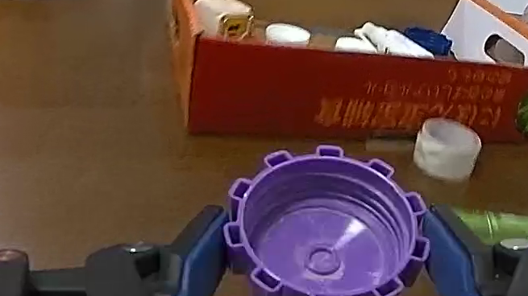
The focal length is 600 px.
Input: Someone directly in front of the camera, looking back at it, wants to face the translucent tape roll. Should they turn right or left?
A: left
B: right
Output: A
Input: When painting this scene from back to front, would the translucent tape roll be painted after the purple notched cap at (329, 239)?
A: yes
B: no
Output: B
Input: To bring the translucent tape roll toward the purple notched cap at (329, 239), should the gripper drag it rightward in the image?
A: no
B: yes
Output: A
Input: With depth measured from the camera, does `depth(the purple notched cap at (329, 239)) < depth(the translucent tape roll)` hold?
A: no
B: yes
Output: B
